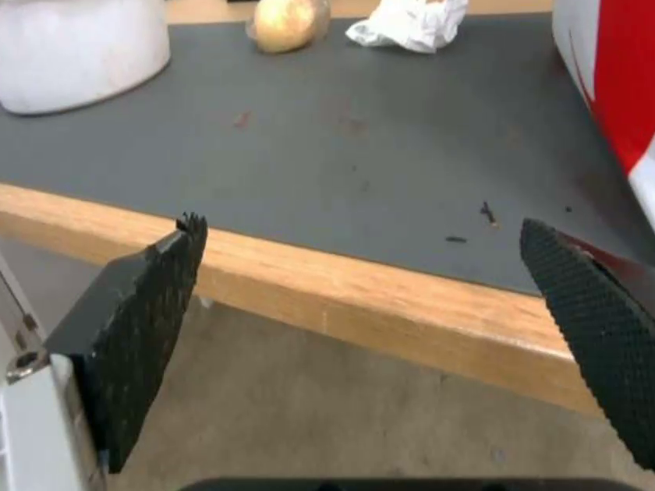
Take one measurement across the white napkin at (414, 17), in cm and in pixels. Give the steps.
Actual size ≈ 13.7 cm
Edge pixels: (346, 32), (466, 7)
Apparent size = √((466 - 346)² + (32 - 7)²) = 123 px
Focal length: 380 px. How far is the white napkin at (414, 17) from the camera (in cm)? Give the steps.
Distance = focal length · actual size / apparent size = 380 · 13.7 / 123 = 42.3 cm
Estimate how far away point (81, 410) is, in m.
0.07
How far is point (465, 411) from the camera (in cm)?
100.8
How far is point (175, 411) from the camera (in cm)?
110.0
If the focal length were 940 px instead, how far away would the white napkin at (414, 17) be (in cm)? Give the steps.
Distance = focal length · actual size / apparent size = 940 · 13.7 / 123 = 104.7 cm
